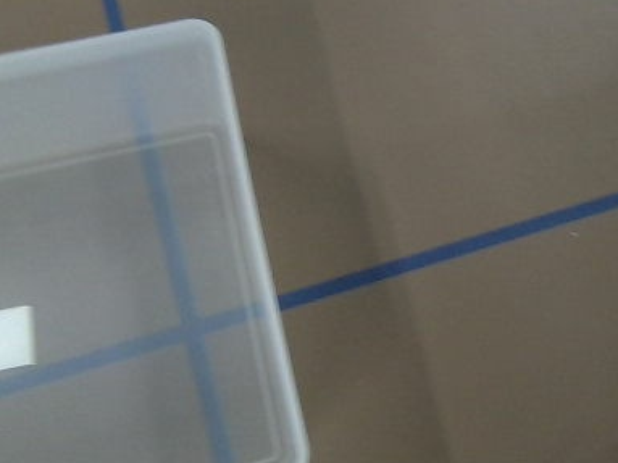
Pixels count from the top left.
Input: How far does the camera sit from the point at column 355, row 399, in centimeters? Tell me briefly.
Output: Around 43.4 centimeters.
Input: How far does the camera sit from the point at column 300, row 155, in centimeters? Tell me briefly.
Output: Around 48.1 centimeters.
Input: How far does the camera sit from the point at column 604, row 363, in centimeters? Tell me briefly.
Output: Around 43.8 centimeters.
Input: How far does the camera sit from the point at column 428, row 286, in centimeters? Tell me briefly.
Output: Around 45.5 centimeters.
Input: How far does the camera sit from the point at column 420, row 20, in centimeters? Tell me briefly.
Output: Around 51.1 centimeters.
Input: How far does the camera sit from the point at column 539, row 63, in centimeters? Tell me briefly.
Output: Around 50.1 centimeters.
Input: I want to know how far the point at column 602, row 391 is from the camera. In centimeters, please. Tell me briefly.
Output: Depth: 43.3 centimeters.
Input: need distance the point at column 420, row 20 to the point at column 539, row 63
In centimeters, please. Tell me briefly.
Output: ~8.7 centimeters
